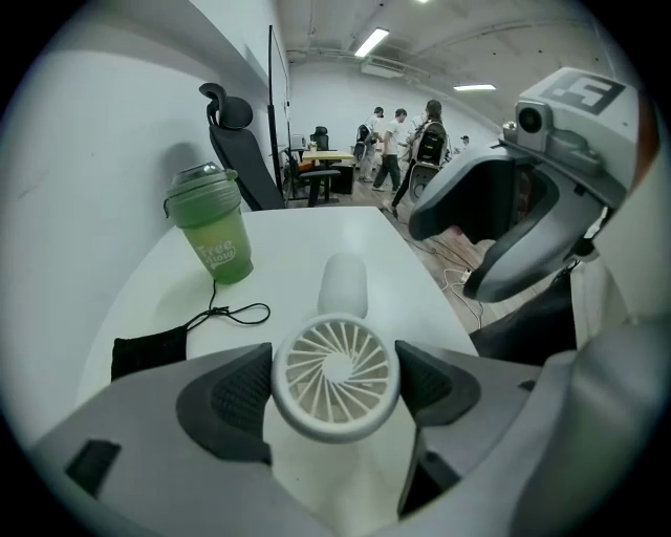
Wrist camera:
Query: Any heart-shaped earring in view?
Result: no
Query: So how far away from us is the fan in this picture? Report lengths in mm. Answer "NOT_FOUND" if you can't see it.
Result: 66 mm
